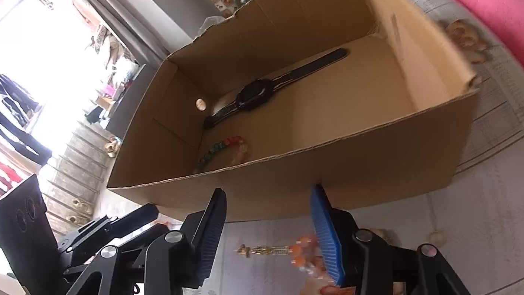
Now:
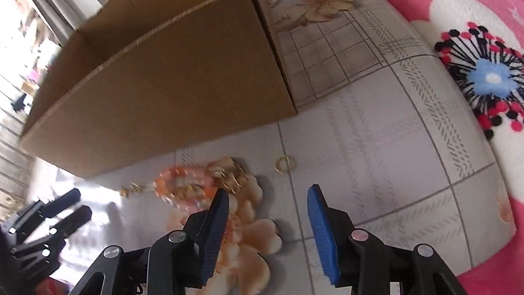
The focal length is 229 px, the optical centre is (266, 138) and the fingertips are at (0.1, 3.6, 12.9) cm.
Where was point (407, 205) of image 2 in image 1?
out of view
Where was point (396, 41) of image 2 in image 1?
out of view
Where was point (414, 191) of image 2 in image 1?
out of view
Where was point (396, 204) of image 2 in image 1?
[519, 276]
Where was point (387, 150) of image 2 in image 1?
[521, 226]
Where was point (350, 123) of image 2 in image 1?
[494, 199]
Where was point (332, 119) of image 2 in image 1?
[480, 195]
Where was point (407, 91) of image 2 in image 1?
out of view
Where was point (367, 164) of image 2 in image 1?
[505, 240]
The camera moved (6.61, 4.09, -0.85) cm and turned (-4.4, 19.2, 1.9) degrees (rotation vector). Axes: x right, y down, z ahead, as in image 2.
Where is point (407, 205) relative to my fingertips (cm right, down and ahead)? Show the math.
In image 1: out of view, so can't triangulate
Estimated depth ~ 12.0 cm
Right of the camera ~ 8.9 cm
Down from the camera ~ 4.2 cm
From the fingertips = (right, down, depth) - fingertips = (8.9, 4.2, 12.0) - (0.1, 3.6, 12.9) = (8.8, 0.6, -0.9) cm
If I closed now, would that point be between the fingertips? no
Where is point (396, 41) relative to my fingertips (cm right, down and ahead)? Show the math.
In image 1: out of view, so can't triangulate
Estimated depth ~ 16.3 cm
Right of the camera ~ 11.4 cm
Down from the camera ~ -8.4 cm
From the fingertips = (right, down, depth) - fingertips = (11.4, -8.4, 16.3) - (0.1, 3.6, 12.9) = (11.3, -12.0, 3.4) cm
If I closed now, would that point be between the fingertips? no
